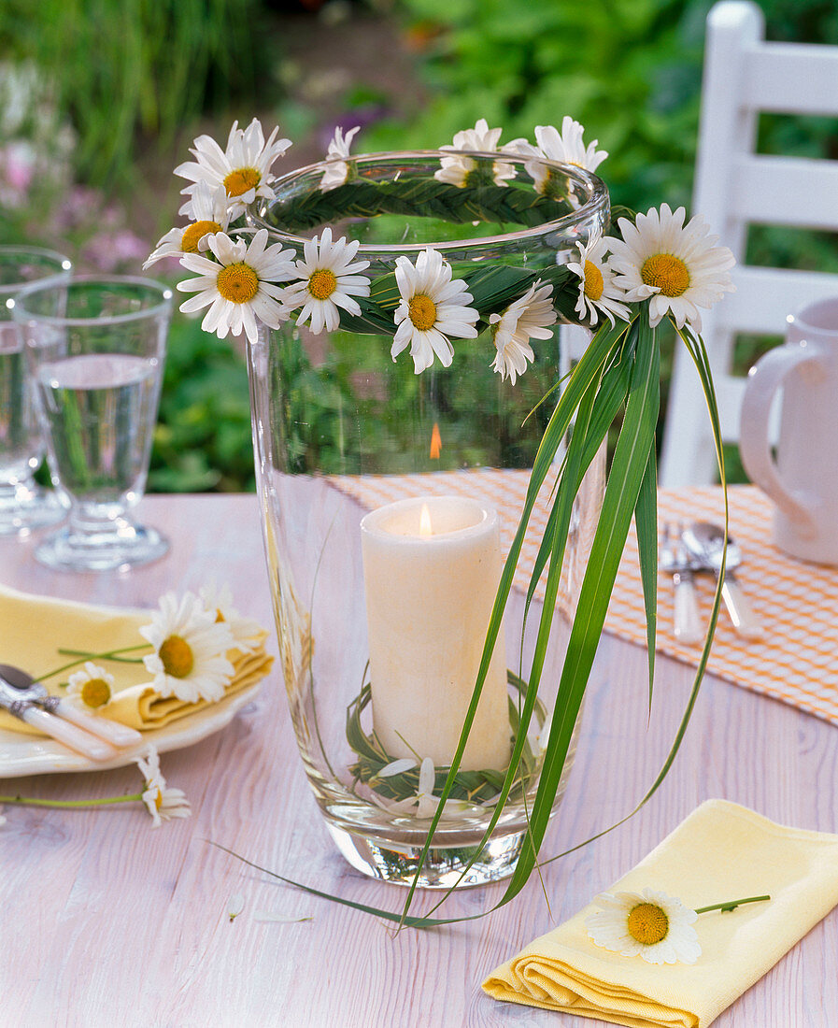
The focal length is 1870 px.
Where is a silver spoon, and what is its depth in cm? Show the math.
Position in the image: (712, 562)
Edges: (698, 521), (756, 638)
Apparent size = √((756 - 698)² + (638 - 521)²) = 131 px
Real size ≈ 7.4 cm
Distance = focal length × real size / apparent size = 1870 × 7.4 / 131 = 105.6 cm
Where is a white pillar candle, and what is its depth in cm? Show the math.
Position in the image: (435, 628)
Edges: (425, 496), (446, 763)
Apparent size = √((446 - 425)² + (763 - 496)²) = 268 px
Real size ≈ 11.2 cm
Distance = focal length × real size / apparent size = 1870 × 11.2 / 268 = 78.1 cm
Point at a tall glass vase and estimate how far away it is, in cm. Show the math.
Position in the image: (413, 517)
Edges: (408, 882), (424, 157)
Apparent size = √((424 - 408)² + (882 - 157)²) = 725 px
Real size ≈ 30.5 cm
Distance = focal length × real size / apparent size = 1870 × 30.5 / 725 = 78.7 cm
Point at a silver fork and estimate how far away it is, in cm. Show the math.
Position in the image: (681, 585)
Edges: (667, 523), (692, 644)
Apparent size = √((692 - 667)² + (644 - 523)²) = 124 px
Real size ≈ 6.8 cm
Distance = focal length × real size / apparent size = 1870 × 6.8 / 124 = 102.5 cm
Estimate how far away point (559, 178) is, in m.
0.82
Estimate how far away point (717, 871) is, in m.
0.81
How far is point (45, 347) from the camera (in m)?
1.08
